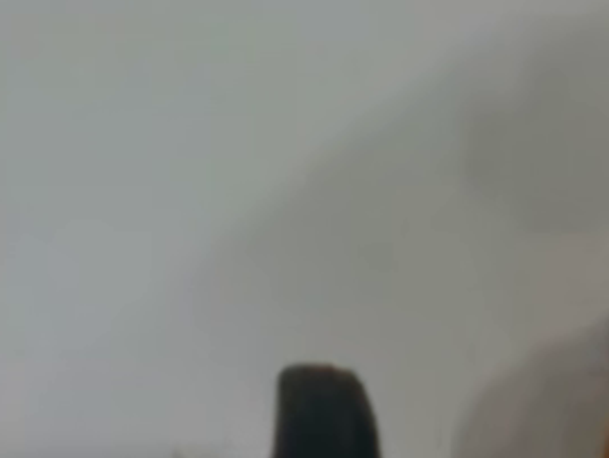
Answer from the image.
So is the surface at <406, 300> further from the camera than 63cm, would you say? (Y/N)
N
From this vantage point, how far off is the surface at <546, 411>? I need it in centimeters.
40.7
What is the direct line distance between the surface at <229, 409> and the surface at <503, 10>? I need it in centimeters.
15.1
Compute the depth of the surface at <277, 225> in camera coordinates. I need it in centimeters.
41.5
Give me the range from the camera to the surface at <229, 409>. I need it in centimeters.
39.9
How far into the scene is the surface at <558, 41>, counting from the camera? I need it in centimeters.
43.8
